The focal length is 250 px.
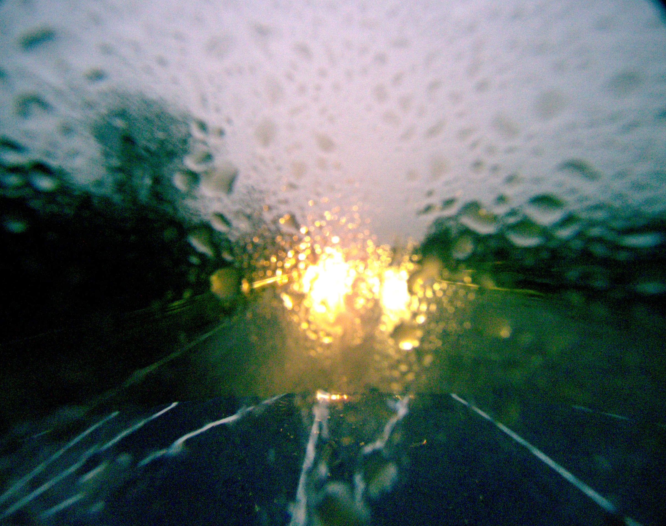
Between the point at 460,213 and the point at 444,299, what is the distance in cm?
6146

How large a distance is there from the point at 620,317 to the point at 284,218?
72417 mm

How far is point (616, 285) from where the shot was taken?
29.0ft

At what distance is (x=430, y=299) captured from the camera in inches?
431

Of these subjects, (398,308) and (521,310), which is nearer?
(398,308)

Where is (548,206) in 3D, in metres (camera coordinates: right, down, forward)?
(59.97, -15.78, 72.42)

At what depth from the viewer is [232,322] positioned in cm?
759

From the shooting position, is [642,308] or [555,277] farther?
[555,277]

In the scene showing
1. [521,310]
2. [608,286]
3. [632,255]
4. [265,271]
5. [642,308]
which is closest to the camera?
[642,308]

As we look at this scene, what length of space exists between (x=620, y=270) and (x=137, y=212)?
2611 cm

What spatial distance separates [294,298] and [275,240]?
6611 centimetres

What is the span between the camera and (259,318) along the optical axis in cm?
799

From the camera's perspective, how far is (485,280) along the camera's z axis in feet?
51.4

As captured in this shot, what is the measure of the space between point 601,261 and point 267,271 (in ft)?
134

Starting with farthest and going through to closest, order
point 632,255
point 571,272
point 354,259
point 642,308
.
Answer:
point 632,255
point 571,272
point 642,308
point 354,259

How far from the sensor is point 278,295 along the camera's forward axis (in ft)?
44.9

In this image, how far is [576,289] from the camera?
9.93 metres

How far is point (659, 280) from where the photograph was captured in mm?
7734

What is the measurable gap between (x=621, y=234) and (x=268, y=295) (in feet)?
277

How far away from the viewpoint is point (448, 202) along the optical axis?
229 feet

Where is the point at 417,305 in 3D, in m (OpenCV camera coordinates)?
(3.14, 1.62, 9.56)

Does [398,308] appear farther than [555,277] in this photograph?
No

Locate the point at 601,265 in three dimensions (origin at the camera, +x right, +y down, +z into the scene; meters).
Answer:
(9.76, 0.10, 9.51)
